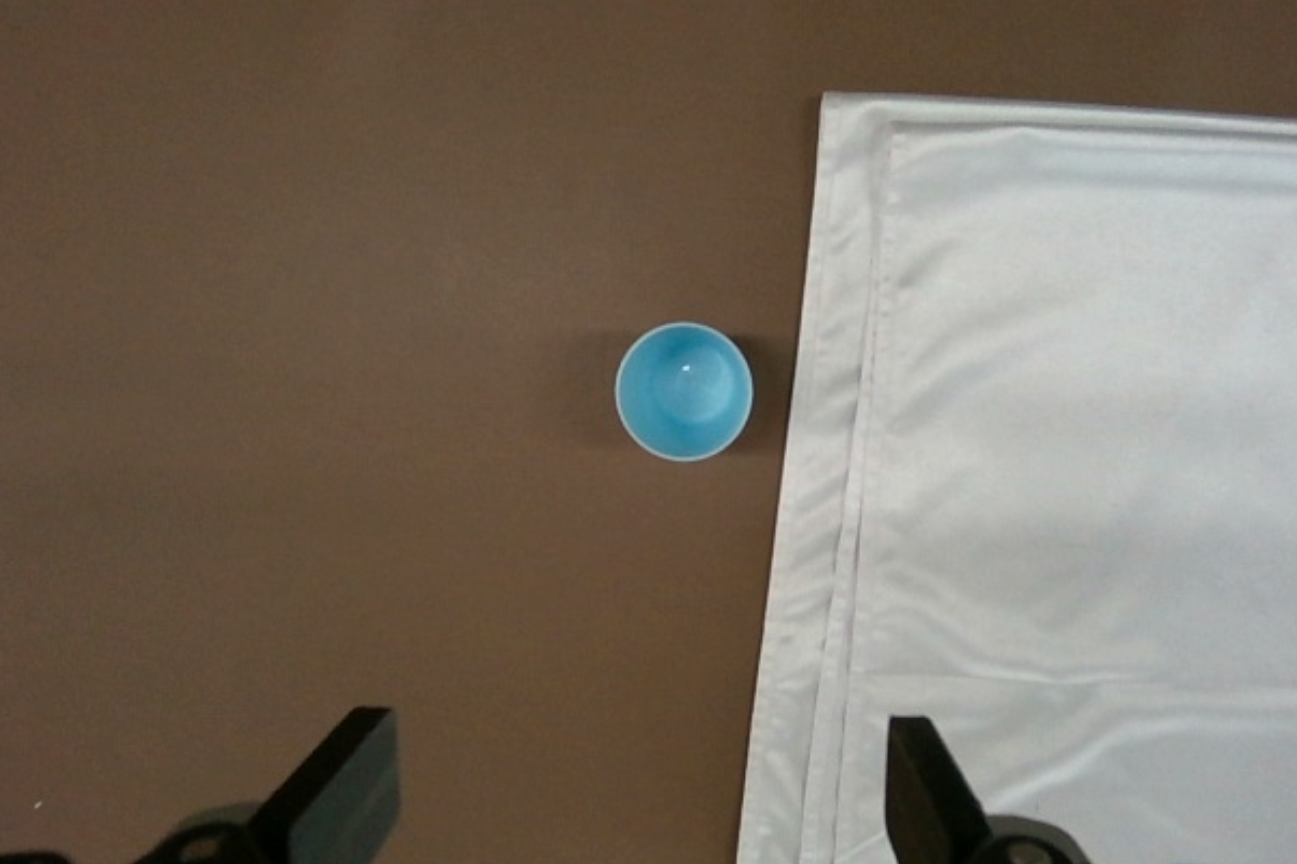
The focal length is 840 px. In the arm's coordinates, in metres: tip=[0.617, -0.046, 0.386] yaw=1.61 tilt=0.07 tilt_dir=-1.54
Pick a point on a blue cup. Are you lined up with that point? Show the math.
Blue cup: at (681, 386)
Where the gripper would land: (721, 480)
Error right in the image: about -0.025 m
Error up in the image: about 0.062 m
Image right, in the arm's axes = (cos(yaw), sin(yaw)) = (cos(1.61), sin(1.61)) = (-0.039, 0.999)
Image up, in the arm's axes = (-sin(yaw), cos(yaw)) = (-0.999, -0.039)
Move = error right * image right + error up * image up = -0.025 * (-0.039, 0.999) + 0.062 * (-0.999, -0.039) = (-0.061, -0.027) m
Target = tip + move = (0.617, -0.046) + (-0.061, -0.027) = (0.556, -0.073) m
Length of the move = sqrt((-0.061)^2 + (-0.027)^2) = 0.067 m
Lined up (within 0.02 m)? 0.067 >= 0.02, so no
